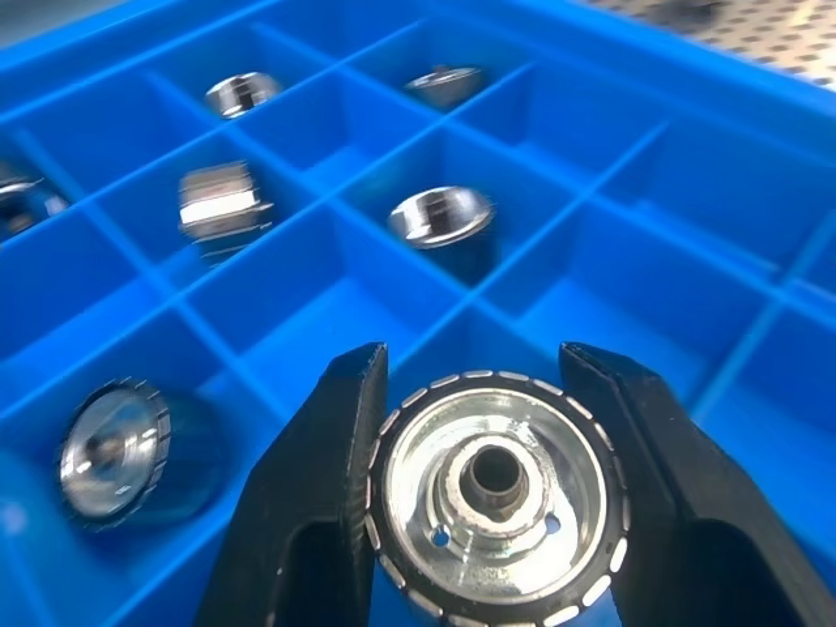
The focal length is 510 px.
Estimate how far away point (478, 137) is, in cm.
16.8
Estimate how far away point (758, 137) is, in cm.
15.0
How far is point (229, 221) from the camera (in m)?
0.159
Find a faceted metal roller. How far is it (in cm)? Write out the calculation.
Location: (140, 450)
Edges: (139, 380), (139, 524)
Size in pixels = 524 - 380 = 144 px
Actual size ~ 3.4 cm
Distance = focal length * actual size / size in pixels = 510 * 3.4 / 144 = 12.0 cm
